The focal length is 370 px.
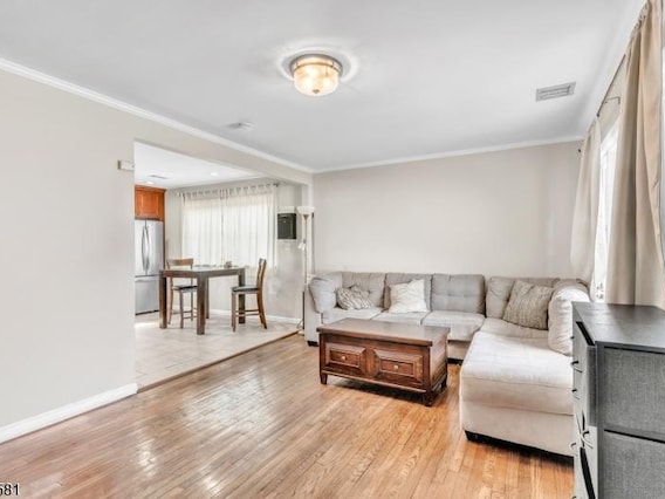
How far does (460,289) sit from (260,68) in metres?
3.30

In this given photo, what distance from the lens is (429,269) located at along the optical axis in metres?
4.93

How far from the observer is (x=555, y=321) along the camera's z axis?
2.69 metres

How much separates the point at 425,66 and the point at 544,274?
9.87 ft

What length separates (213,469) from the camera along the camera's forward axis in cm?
208

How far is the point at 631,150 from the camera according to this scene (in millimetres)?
1701

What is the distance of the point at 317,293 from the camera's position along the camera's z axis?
4547 mm

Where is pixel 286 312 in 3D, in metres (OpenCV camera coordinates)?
(-0.76, 1.02, 6.07)

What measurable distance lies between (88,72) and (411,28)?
2169mm

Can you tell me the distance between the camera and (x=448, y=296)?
451 centimetres

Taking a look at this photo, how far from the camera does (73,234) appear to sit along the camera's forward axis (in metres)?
2.77

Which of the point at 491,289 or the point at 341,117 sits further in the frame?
the point at 491,289

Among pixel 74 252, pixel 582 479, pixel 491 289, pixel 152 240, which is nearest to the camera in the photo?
pixel 582 479

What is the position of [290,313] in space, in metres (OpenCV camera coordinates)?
(-0.68, 1.04, 6.03)

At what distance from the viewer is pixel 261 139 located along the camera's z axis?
418cm

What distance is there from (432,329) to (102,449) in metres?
2.56

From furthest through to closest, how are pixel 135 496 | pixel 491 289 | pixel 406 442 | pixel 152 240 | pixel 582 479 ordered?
pixel 152 240, pixel 491 289, pixel 406 442, pixel 135 496, pixel 582 479

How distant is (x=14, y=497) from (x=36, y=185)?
190 cm

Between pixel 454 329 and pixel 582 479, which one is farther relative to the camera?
pixel 454 329

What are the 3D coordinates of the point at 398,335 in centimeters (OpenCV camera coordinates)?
(54, 70, 303)

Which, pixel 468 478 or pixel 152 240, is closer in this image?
pixel 468 478

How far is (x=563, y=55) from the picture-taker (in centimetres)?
238

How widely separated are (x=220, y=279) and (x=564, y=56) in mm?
5888
